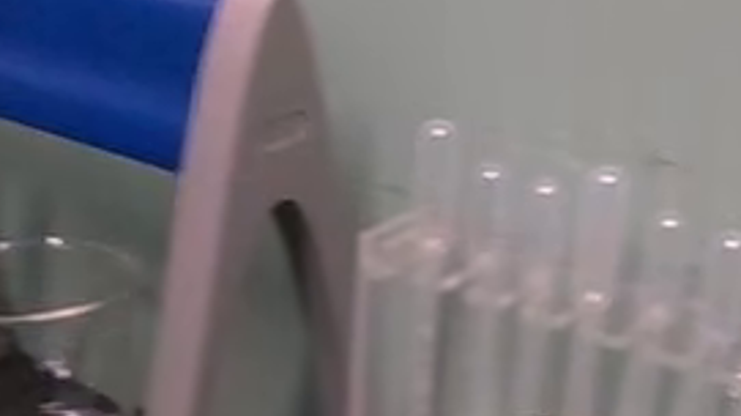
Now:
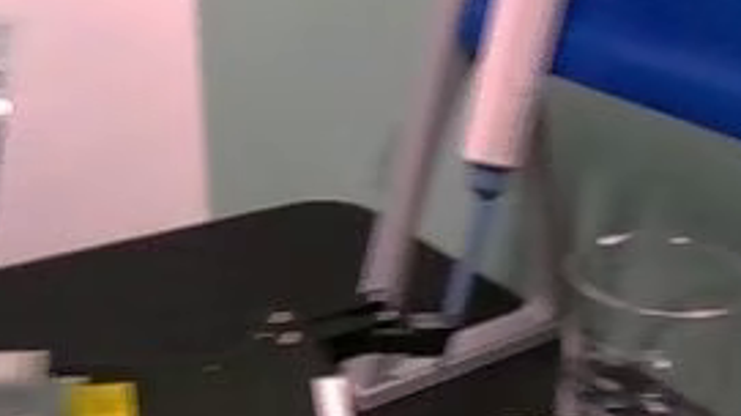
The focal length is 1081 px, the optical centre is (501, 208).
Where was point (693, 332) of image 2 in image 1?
[53, 334]
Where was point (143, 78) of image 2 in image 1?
out of view
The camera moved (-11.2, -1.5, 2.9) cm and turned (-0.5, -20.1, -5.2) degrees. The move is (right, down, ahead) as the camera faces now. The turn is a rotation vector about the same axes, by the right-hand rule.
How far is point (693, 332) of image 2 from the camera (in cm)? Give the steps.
Same point in image 1: (53, 334)
Lens distortion: small
Without the rotation = (53, 334) rotated by (0.5, 20.1, 5.2) degrees = (447, 294)
Shift in x = 447 - 693 = -246 px
Pixels from centre = 447 - 501 = -54 px
Depth = (focal length × move right - pixels from centre × move ahead) / shift = (1081 × (-11.2) - (-54) × 2.9) / (-246) = (-12107.2 - (-156.6)) / (-246) = -11950.6 / (-246) = 48.6 cm
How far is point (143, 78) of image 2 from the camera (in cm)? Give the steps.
Same point in image 1: out of view, so can't triangulate
Depth ≈ 105.4 cm
